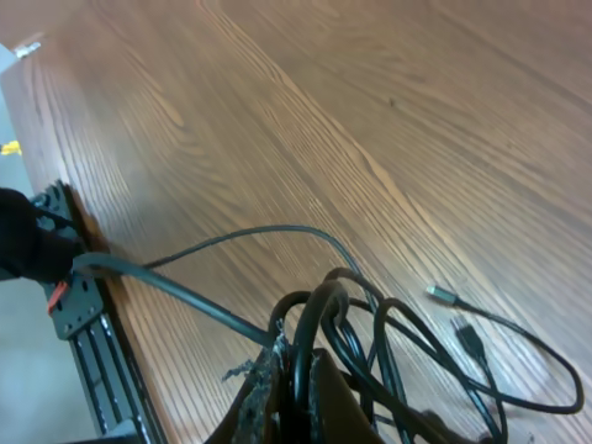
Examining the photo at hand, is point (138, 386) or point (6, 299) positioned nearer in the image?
point (138, 386)

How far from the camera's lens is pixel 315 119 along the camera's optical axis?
0.528 meters

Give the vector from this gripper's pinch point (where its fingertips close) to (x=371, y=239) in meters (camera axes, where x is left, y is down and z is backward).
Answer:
(-0.081, -0.015, -0.344)

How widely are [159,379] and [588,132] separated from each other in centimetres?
53.7

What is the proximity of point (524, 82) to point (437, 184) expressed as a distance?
164mm

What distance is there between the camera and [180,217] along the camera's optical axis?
1.747 ft

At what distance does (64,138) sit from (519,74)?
68.4cm

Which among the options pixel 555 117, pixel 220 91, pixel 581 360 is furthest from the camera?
pixel 220 91

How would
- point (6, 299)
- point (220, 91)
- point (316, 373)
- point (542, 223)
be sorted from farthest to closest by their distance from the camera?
1. point (6, 299)
2. point (220, 91)
3. point (542, 223)
4. point (316, 373)

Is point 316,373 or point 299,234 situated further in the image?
point 299,234

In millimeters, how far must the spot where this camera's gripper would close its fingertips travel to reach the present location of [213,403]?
374

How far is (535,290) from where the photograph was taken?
369 mm

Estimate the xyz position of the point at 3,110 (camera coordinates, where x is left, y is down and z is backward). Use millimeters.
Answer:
(1682, -642, -2318)

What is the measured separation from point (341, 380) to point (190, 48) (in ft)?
2.282

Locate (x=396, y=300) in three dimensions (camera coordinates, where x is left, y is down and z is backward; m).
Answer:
(-0.102, 0.079, -0.402)

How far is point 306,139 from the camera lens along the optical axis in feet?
1.701

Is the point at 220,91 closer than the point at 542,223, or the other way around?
the point at 542,223

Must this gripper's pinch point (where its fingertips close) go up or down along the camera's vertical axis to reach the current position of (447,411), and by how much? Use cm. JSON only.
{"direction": "down", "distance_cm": 13.6}

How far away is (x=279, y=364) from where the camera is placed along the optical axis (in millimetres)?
80

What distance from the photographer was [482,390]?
0.351 meters

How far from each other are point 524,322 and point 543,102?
0.249m

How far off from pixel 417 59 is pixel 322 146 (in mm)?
170

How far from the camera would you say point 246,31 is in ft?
2.099

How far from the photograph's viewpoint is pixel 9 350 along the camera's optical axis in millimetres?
1523

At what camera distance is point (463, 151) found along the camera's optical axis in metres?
0.446

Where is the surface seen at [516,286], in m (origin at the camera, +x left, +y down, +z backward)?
(-0.210, 0.062, -0.376)

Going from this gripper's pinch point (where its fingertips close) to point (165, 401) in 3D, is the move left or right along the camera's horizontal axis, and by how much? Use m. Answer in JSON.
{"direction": "left", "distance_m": 0.144}
